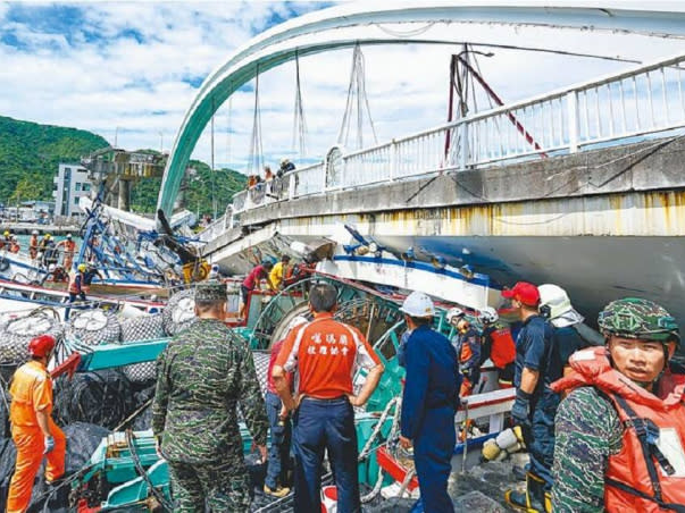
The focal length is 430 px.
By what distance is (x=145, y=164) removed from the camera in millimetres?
33287

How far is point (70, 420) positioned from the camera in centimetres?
581

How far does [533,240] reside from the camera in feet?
17.3

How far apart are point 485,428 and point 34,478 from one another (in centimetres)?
504

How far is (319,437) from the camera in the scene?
298cm

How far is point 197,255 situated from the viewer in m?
16.5

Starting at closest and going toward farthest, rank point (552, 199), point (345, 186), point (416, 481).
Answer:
point (416, 481)
point (552, 199)
point (345, 186)

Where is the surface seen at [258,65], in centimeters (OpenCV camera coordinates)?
(-376, -846, 1856)

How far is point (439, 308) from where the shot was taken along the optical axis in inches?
243

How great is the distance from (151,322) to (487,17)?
28.8 feet

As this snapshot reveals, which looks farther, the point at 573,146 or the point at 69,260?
the point at 69,260

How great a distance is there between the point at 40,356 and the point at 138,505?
1.66 metres

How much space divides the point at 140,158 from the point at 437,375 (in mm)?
35307

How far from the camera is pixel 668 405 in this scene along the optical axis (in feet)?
5.52

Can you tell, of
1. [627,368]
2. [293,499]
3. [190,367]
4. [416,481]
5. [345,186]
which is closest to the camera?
[627,368]

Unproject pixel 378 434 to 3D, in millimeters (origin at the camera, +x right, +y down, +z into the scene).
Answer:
(359, 1835, 4455)

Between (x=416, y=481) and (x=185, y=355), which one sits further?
(x=416, y=481)

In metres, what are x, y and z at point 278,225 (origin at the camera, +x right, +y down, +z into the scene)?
(-1.76, -0.85, 11.43)

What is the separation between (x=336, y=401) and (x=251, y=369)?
26.9 inches

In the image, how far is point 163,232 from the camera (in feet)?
53.4

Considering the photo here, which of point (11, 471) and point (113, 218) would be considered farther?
point (113, 218)

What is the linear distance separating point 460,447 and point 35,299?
11790mm

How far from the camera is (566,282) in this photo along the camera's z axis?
585 centimetres
